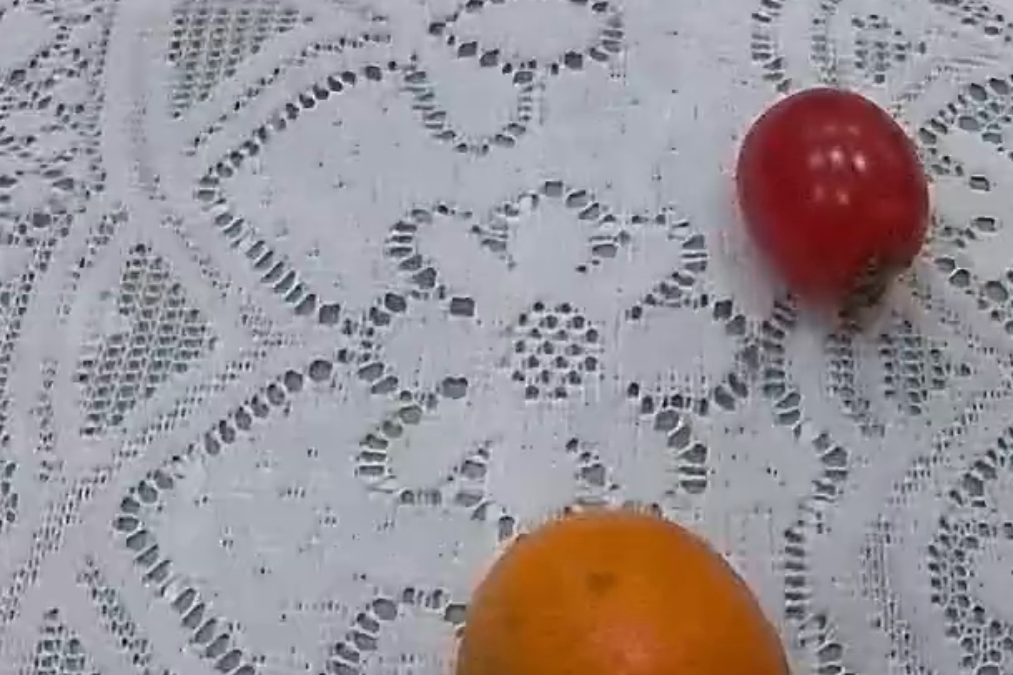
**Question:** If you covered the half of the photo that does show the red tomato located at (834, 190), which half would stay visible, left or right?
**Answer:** left

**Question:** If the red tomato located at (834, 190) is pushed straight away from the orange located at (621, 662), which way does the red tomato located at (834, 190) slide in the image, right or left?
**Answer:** right

